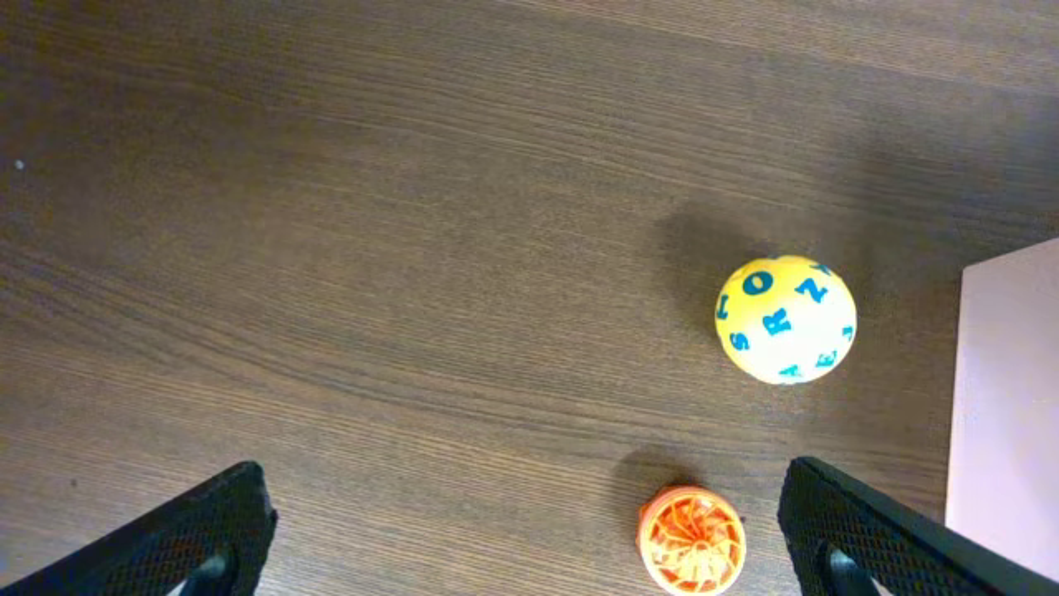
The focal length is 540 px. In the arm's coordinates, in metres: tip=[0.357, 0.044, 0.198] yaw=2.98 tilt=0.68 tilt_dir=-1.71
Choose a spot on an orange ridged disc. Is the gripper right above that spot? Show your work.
Orange ridged disc: at (689, 535)
Going straight down, the gripper lands at: (536, 443)
Gap right in the image ~ 0.076 m
Gap up in the image ~ -0.042 m
Image right, in the arm's axes = (cos(yaw), sin(yaw)) = (cos(2.98), sin(2.98)) = (-0.987, 0.161)
Image up, in the arm's axes = (-sin(yaw), cos(yaw)) = (-0.161, -0.987)
Move = gap right * image right + gap up * image up = 0.076 * (-0.987, 0.161) + (-0.042) * (-0.161, -0.987) = (-0.068, 0.054) m
Goal = tip + move = (0.357, 0.044) + (-0.068, 0.054) = (0.289, 0.098) m
Distance to move = sqrt((-0.068)**2 + 0.054**2) = 0.087 m
Lined up (within 0.02 m)? 0.087 >= 0.02, so no
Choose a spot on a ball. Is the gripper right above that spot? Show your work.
Ball: at (785, 315)
Going straight down, the gripper lands at: (536, 443)
Gap right in the image ~ 0.116 m
Gap up in the image ~ 0.060 m
Image right, in the arm's axes = (cos(yaw), sin(yaw)) = (cos(2.98), sin(2.98)) = (-0.987, 0.161)
Image up, in the arm's axes = (-sin(yaw), cos(yaw)) = (-0.161, -0.987)
Move = gap right * image right + gap up * image up = 0.116 * (-0.987, 0.161) + 0.060 * (-0.161, -0.987) = (-0.124, -0.041) m
Goal = tip + move = (0.357, 0.044) + (-0.124, -0.041) = (0.233, 0.003) m
Distance to move = sqrt((-0.124)**2 + (-0.041)**2) = 0.131 m
Lined up (within 0.02 m)? 0.131 >= 0.02, so no
